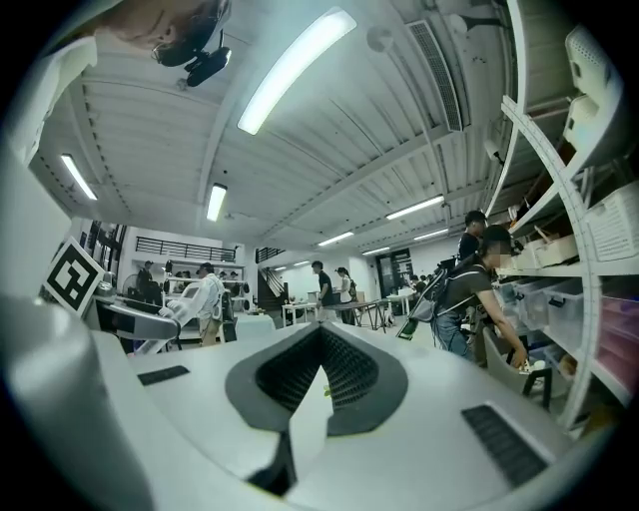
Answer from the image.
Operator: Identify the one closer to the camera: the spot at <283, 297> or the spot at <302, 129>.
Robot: the spot at <302, 129>
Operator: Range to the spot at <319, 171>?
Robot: roughly 2.24 meters
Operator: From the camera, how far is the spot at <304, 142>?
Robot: roughly 1.69 meters
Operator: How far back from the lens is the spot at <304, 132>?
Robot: roughly 1.54 meters
